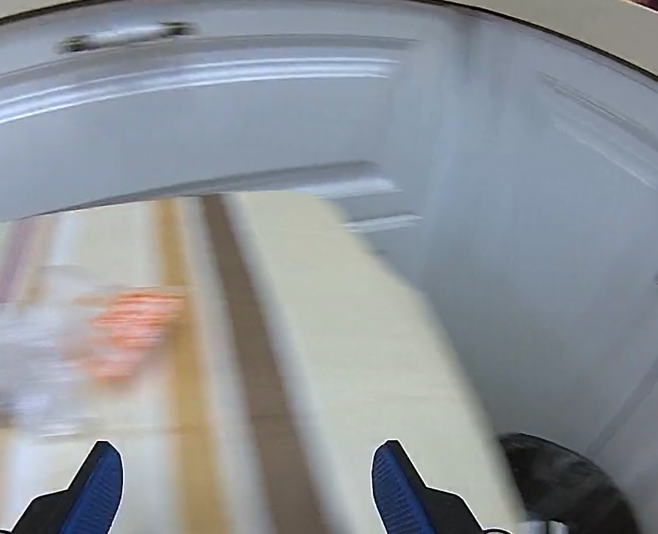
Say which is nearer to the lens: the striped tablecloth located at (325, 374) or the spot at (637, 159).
Going with the striped tablecloth located at (325, 374).
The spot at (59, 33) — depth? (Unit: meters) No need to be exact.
Depth: 0.35 m.
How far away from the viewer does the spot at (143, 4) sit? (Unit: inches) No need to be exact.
The camera is 15 in from the spot at (143, 4).
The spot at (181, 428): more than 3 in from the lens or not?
Yes
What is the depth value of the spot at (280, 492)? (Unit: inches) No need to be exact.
Its depth is about 7 in.
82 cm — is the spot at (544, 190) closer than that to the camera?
Yes
